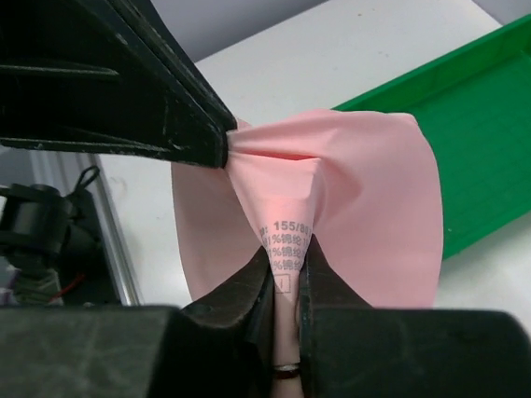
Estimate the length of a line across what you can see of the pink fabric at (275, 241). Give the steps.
True size ≈ 13.9 cm
Edges: (181, 258), (440, 213)
Apparent size = √((440 - 181)² + (258 - 213)²) = 263 px
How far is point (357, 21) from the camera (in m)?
0.657
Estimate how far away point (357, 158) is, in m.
0.148
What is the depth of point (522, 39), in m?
0.556
